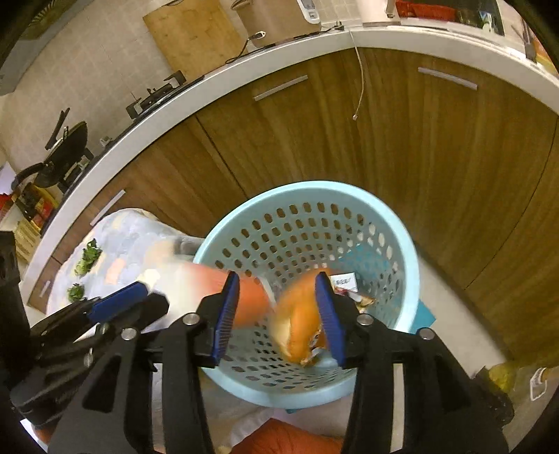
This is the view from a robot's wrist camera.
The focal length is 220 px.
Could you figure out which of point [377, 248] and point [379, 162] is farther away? point [379, 162]
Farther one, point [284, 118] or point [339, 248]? point [284, 118]
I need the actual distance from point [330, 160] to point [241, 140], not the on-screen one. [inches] 11.1 inches
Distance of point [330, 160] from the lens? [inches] 24.0 inches
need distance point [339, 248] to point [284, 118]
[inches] 13.2 inches
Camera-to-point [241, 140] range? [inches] 18.3 inches
